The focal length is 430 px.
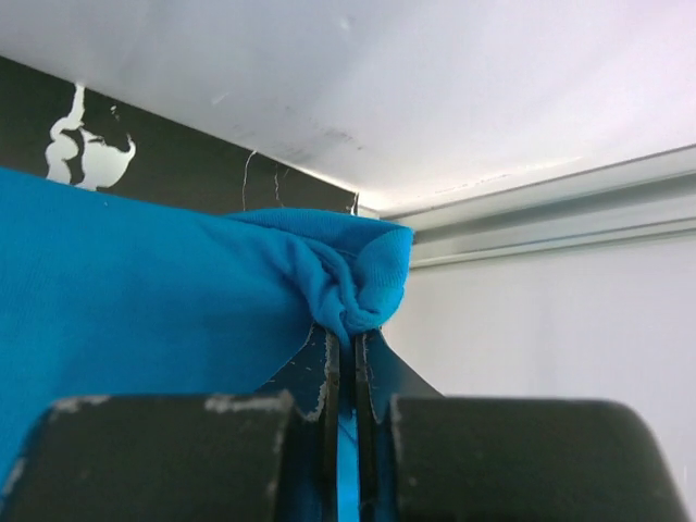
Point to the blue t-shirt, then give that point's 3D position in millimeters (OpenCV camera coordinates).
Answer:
[140,260], at (-64, -2, 129)

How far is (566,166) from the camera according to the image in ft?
0.59

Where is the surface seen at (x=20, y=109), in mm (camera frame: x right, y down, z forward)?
(-91, -43, 116)

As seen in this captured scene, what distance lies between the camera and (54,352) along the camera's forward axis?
0.374ft

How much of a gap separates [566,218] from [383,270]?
109 mm

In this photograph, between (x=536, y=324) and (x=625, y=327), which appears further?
(x=536, y=324)

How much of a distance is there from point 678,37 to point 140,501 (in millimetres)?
142

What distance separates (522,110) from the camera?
0.14 metres

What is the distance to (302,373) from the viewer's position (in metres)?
0.09

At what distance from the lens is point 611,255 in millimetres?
188

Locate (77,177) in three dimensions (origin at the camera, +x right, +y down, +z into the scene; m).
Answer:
(-0.081, -0.026, 0.125)

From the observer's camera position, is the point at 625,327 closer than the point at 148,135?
No

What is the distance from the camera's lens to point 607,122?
0.15 m

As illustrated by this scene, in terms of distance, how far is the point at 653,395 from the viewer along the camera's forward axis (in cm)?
16.9

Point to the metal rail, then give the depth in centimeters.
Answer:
[566,208], 19.5 centimeters

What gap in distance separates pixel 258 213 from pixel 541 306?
139 mm

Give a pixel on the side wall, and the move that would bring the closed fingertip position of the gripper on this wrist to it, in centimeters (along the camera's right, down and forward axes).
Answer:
(544, 359), offset (9.2, 2.5, 4.9)

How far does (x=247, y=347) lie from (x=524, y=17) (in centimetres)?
12.4

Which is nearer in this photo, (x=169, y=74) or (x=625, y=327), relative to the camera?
(x=169, y=74)

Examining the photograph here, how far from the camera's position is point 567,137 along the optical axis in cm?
15.7
